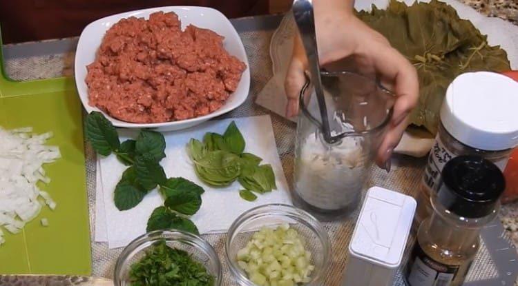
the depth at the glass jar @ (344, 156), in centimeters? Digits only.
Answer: 93.7
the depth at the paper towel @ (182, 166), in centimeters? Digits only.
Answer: 102.4
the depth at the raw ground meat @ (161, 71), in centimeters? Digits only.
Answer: 104.5
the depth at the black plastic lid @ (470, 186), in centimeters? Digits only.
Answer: 80.4
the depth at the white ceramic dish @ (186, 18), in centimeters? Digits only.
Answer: 112.6
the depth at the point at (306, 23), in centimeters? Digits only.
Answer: 85.8
